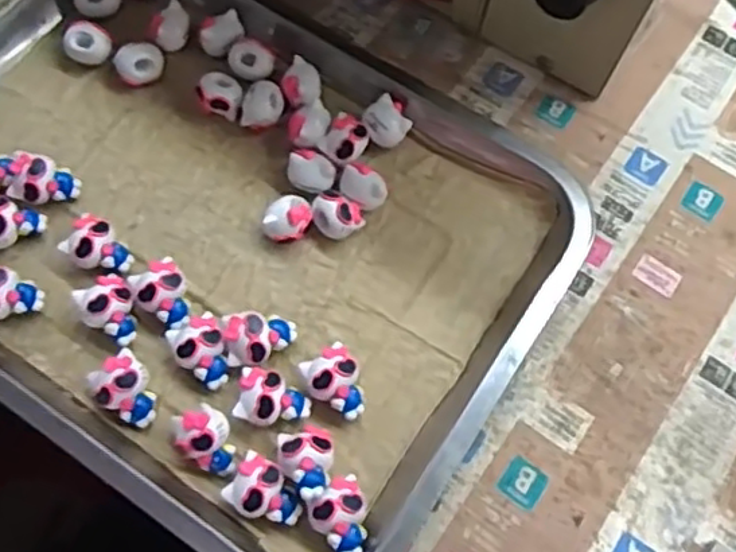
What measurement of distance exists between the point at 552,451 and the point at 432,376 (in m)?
0.068

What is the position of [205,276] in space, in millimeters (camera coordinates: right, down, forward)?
(-84, 0, 404)

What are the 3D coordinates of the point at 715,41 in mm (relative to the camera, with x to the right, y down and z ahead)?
(208, -142, 480)

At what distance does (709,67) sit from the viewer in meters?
0.473

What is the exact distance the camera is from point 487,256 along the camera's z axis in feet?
1.360

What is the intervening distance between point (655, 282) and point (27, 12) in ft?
1.247

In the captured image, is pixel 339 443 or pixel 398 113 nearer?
pixel 339 443

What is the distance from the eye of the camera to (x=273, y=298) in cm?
40.2

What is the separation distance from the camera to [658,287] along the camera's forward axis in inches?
16.53

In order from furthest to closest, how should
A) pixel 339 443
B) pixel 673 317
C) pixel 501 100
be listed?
pixel 501 100 → pixel 673 317 → pixel 339 443

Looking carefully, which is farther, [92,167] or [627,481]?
[92,167]

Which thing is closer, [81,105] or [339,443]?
[339,443]

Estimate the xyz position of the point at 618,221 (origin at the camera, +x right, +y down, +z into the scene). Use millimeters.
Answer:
(135, -30, 432)

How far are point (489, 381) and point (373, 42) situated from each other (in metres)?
0.216

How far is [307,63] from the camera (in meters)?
0.435

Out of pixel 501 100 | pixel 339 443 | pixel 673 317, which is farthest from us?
pixel 501 100

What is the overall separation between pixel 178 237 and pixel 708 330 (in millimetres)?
279

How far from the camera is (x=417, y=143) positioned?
438 mm

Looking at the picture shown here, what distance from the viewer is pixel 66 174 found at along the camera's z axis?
0.411m

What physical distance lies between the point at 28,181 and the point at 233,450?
0.175 meters

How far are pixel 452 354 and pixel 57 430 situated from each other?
191mm

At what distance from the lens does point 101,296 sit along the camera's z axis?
1.234 ft

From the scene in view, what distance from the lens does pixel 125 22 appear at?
1.511 feet
